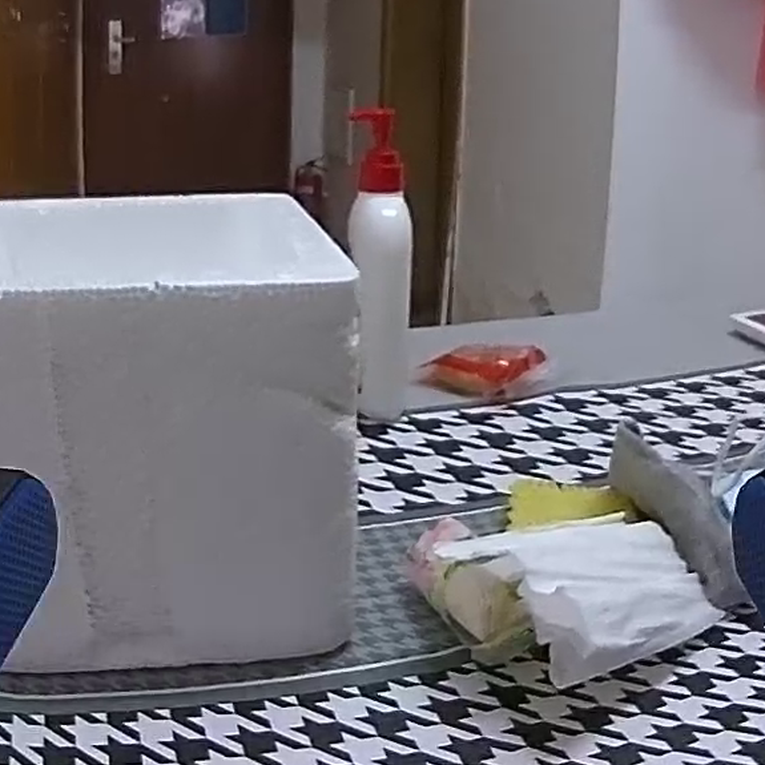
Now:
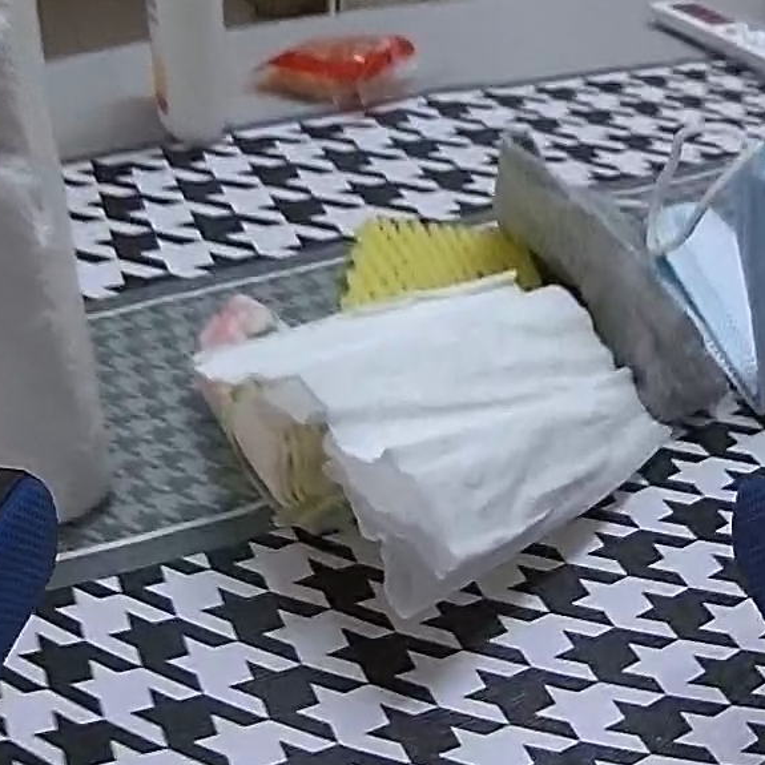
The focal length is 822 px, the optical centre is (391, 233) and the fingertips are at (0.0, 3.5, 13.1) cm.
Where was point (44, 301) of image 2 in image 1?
[348, 505]
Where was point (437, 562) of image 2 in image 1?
[583, 648]
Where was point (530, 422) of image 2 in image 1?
[635, 590]
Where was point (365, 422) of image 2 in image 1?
[543, 577]
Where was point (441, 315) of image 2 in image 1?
[580, 532]
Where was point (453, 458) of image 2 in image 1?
[593, 596]
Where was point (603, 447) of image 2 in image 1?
[679, 613]
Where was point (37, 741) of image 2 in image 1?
out of view
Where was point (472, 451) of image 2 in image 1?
[604, 595]
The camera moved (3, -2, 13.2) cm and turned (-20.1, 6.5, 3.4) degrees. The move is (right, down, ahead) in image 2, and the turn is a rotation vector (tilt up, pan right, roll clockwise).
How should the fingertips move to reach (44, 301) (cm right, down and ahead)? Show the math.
Match in image 1: (348, 505)
Lens distortion: too large to triangulate
Estimated depth ~ 16.8 cm
Right of the camera ~ -7.6 cm
Down from the camera ~ 1.5 cm
Offset = (right, down, depth) - fingertips = (-7.6, 1.5, 16.8) - (0.0, 3.5, 13.1) = (-7.6, -2.0, 3.7) cm
Would closing now pinch that exact spot? no
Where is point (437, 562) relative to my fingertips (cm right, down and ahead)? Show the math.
Match in image 1: (583, 648)
Lens distortion: too large to triangulate
Estimated depth ~ 14.4 cm
Right of the camera ~ 0.8 cm
Down from the camera ~ 6.1 cm
Offset = (right, down, depth) - fingertips = (0.8, 6.1, 14.4) - (0.0, 3.5, 13.1) = (0.8, 2.6, 1.3) cm
Would closing now pinch that exact spot? no
